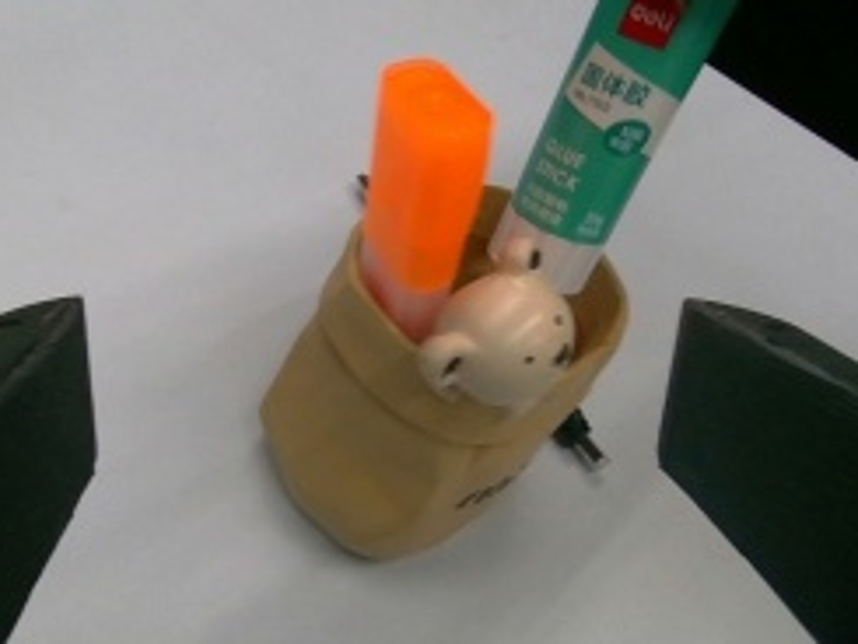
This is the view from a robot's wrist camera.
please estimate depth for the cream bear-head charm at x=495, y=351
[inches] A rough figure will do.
6 inches.
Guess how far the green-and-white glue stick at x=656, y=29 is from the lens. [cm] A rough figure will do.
15 centimetres.
